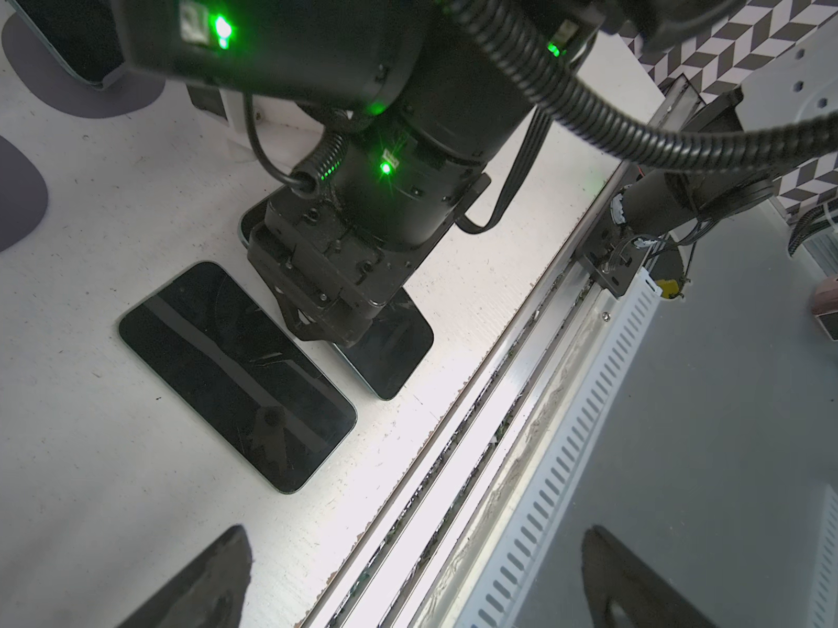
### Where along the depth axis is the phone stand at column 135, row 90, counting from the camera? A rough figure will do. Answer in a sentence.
The distance between the camera and the phone stand at column 135, row 90 comes out to 25 cm.

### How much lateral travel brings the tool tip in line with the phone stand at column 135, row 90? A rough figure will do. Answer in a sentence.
Laterally, the phone stand at column 135, row 90 lies away from the gripper tips by 19 cm left.

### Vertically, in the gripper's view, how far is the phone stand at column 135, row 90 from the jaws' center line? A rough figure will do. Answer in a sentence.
To line the gripper up with the phone stand at column 135, row 90 in its own frame, it must move 13 cm up.

